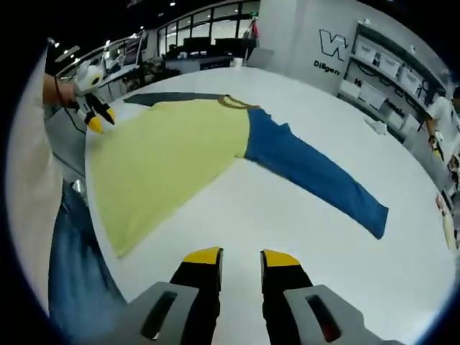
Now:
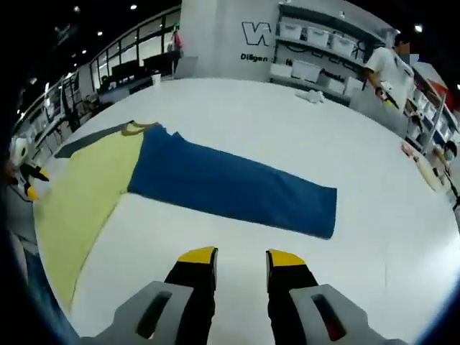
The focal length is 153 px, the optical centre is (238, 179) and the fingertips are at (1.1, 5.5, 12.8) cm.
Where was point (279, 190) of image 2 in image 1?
[356, 194]
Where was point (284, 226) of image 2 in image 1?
[356, 220]
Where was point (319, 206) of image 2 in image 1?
[376, 215]
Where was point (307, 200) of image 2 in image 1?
[370, 208]
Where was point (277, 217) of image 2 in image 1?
[354, 212]
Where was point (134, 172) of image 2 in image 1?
[249, 142]
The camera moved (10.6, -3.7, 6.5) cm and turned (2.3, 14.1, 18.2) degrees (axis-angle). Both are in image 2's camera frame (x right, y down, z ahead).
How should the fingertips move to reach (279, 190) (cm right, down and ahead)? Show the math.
In image 1: (356, 194)
Lens distortion: too large to triangulate
Depth by eye ≈ 20.7 cm
Right of the camera ≈ 5.7 cm
Down from the camera ≈ 1.4 cm
Offset = (right, down, depth) − fingertips = (5.7, 1.4, 20.7) − (1.1, 5.5, 12.8) = (4.6, -4.1, 7.9) cm
Between the fingers? no
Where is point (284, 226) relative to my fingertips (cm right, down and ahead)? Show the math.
In image 1: (356, 220)
Lens distortion: too large to triangulate
Depth by eye ≈ 16.9 cm
Right of the camera ≈ 5.4 cm
Down from the camera ≈ 5.6 cm
Offset = (right, down, depth) − fingertips = (5.4, 5.6, 16.9) − (1.1, 5.5, 12.8) = (4.3, 0.1, 4.1) cm
Between the fingers? no
